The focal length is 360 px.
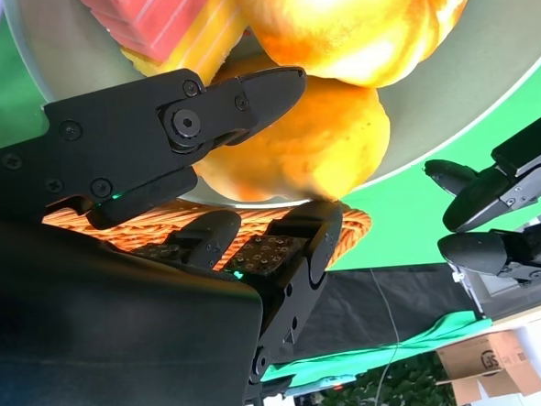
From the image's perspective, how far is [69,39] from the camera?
130 millimetres

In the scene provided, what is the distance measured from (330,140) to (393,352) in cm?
108.0

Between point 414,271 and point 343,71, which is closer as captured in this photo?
point 343,71

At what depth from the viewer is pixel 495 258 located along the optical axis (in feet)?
0.707

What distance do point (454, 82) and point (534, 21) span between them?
0.043 metres

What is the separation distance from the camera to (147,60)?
0.153 m

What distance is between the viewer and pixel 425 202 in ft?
1.539

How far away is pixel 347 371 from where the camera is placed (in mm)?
1397

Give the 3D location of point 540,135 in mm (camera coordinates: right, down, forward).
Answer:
(157, -39, 206)

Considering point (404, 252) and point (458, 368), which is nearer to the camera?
point (404, 252)

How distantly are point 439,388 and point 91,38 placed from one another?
17.088 ft

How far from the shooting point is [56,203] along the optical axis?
0.068 m

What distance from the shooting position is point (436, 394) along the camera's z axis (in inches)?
166.84

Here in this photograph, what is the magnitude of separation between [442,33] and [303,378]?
1292 mm

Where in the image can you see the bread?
(310, 149)

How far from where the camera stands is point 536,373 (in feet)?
6.470

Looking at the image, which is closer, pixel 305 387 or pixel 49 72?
pixel 49 72

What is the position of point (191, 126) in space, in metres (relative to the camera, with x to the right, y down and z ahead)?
(-0.019, -0.018, 0.085)
